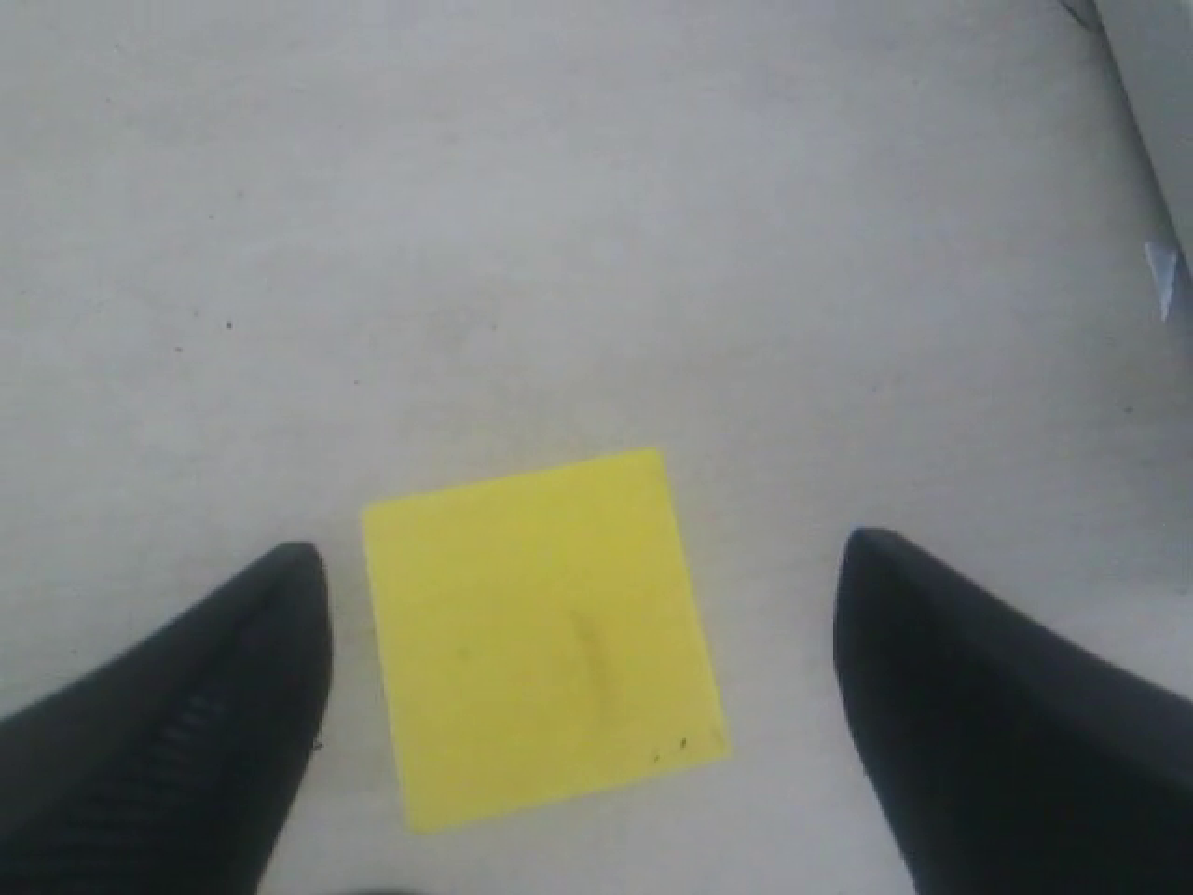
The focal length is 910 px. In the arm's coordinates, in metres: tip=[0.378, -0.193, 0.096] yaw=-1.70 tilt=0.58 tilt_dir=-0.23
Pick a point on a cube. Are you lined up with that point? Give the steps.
Cube: pixel (543, 636)
Where the gripper would land: (584, 638)
Offset right in the image ≈ -0.008 m
Offset up in the image ≈ 0.001 m
Image right, in the arm's axes = (cos(yaw), sin(yaw)) = (cos(-1.70), sin(-1.70)) = (-0.129, -0.992)
Image up, in the arm's axes = (-sin(yaw), cos(yaw)) = (0.992, -0.129)
Move = offset right * image right + offset up * image up = -0.008 * (-0.129, -0.992) + 0.001 * (0.992, -0.129) = (0.002, 0.008) m
New position = tip + move = (0.378, -0.193) + (0.002, 0.008) = (0.380, -0.185) m
Distance to move = sqrt(0.002^2 + 0.008^2) = 0.008 m
Lined up (within 0.02 m)? 0.008 < 0.02, so yes
